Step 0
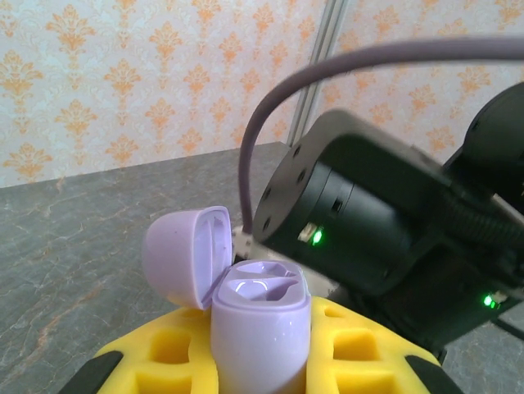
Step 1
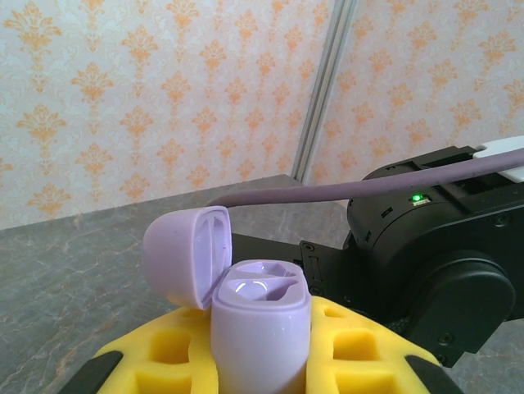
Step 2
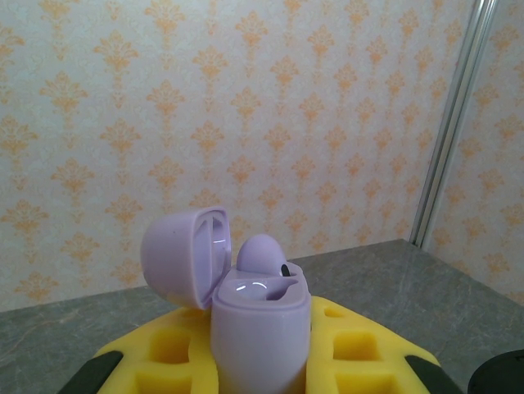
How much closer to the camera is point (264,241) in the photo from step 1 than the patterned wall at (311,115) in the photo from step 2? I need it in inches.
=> 19 inches
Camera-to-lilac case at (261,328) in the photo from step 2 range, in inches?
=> 2 inches
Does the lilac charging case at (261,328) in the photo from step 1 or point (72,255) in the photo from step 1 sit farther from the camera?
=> Point (72,255) in the photo from step 1
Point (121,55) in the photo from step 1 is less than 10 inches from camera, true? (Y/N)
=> N
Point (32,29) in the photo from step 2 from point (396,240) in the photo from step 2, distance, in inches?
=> 36 inches
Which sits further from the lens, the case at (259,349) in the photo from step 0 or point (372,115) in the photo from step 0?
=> Point (372,115) in the photo from step 0
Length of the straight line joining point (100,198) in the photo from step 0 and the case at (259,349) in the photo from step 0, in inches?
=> 20 inches
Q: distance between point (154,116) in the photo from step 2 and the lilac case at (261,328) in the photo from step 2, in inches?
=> 20 inches
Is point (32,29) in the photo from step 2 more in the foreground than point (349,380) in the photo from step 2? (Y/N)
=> N
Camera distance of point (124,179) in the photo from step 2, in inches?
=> 21 inches
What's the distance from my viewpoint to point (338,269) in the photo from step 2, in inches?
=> 29 inches
